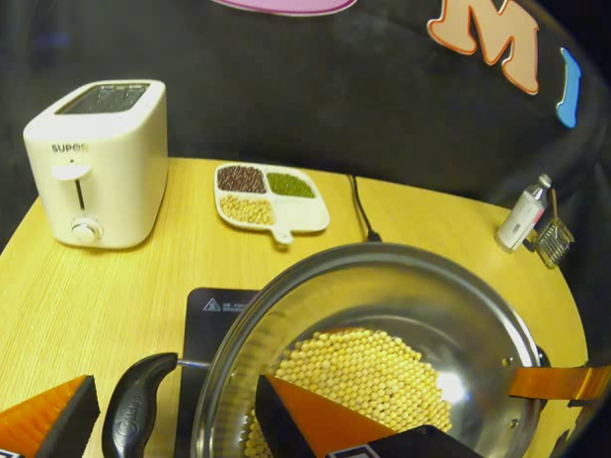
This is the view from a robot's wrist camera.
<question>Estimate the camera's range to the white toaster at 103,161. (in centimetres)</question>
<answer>approximately 20.9 centimetres</answer>
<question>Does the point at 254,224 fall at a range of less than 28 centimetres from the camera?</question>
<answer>nope</answer>
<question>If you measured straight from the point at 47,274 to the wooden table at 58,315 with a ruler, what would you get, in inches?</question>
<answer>approximately 2.2 inches</answer>
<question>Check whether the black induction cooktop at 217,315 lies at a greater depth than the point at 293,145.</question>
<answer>nope</answer>
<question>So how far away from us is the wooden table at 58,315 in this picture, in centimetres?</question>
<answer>approximately 20.2 centimetres</answer>
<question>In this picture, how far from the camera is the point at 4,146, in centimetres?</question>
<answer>approximately 31.6 centimetres</answer>
